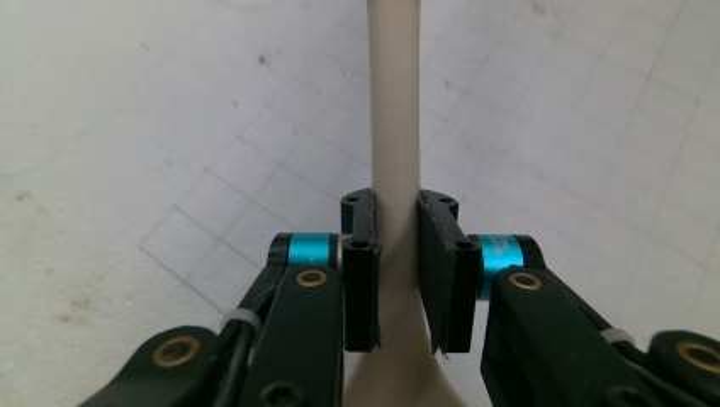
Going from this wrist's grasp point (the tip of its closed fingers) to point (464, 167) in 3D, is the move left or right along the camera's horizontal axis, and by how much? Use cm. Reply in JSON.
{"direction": "right", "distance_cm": 3.6}

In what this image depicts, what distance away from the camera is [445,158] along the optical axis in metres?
0.160

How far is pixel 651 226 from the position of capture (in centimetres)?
15.3

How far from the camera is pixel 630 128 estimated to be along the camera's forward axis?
0.169 meters

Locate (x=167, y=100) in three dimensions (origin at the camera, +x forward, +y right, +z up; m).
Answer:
(0.166, -0.087, 0.047)

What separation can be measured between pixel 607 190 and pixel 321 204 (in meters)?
0.122

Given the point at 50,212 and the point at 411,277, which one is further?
the point at 50,212

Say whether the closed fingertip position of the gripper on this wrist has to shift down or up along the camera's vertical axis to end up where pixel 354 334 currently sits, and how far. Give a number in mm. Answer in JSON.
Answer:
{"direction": "down", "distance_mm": 21}

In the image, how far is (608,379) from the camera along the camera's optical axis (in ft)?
0.148

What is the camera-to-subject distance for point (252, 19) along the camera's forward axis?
0.607ft

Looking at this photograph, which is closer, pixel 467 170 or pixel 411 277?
pixel 411 277

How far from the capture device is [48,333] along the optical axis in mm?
130

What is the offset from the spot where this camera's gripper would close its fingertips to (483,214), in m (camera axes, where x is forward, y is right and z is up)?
(0.038, 0.041, 0.003)

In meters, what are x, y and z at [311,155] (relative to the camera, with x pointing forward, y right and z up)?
(0.159, -0.021, 0.021)

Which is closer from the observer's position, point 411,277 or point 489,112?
point 411,277

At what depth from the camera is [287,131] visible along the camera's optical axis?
163mm

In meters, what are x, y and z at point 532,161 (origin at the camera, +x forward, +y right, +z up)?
(0.161, 0.076, 0.018)

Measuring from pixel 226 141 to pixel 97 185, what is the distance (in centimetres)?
5.5

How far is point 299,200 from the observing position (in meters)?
0.151

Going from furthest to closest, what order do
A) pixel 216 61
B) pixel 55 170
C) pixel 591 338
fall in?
pixel 216 61, pixel 55 170, pixel 591 338

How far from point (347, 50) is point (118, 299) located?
146mm

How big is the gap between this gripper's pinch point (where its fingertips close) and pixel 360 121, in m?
0.069

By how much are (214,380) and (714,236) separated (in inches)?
7.68

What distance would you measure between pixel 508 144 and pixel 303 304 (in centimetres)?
13.4

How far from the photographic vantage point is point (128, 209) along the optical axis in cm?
14.8

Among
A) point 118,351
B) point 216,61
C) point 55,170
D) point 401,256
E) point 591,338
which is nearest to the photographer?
point 591,338

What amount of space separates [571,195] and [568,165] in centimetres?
1.5
